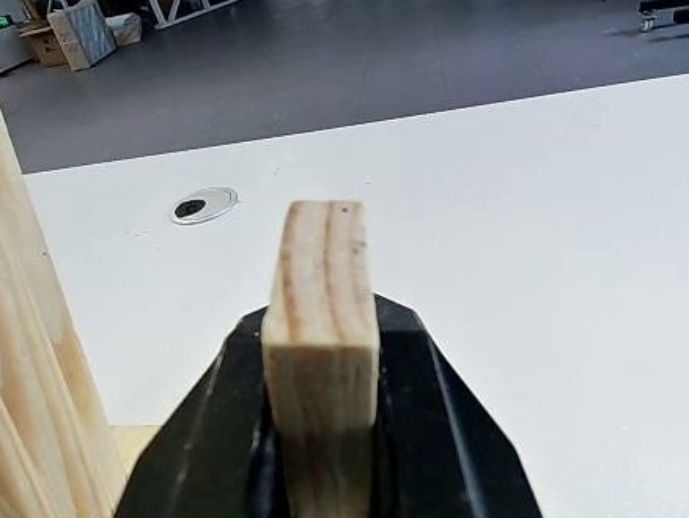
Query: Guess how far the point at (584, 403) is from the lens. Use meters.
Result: 0.195m
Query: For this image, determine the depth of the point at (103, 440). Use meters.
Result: 0.148m
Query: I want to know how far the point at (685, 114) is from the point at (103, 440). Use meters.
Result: 0.415m
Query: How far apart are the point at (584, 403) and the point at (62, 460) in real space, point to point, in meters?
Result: 0.187m
